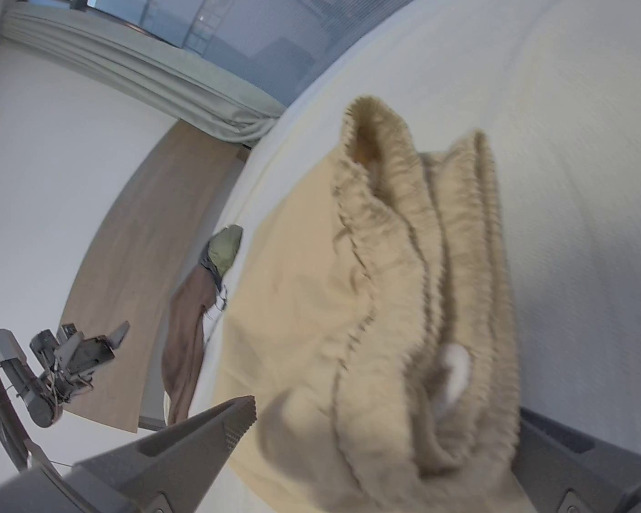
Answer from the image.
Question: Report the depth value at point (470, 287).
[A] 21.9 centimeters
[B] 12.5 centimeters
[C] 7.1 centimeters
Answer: C

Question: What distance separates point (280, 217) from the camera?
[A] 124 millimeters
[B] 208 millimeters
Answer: B

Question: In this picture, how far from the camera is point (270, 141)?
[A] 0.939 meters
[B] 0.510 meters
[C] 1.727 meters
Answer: A

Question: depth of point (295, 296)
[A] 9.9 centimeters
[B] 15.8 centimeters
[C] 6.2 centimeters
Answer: B

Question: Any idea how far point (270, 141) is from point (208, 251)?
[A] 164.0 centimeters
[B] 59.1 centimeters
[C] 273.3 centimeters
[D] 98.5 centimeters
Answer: B

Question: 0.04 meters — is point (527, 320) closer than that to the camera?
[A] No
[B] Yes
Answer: A

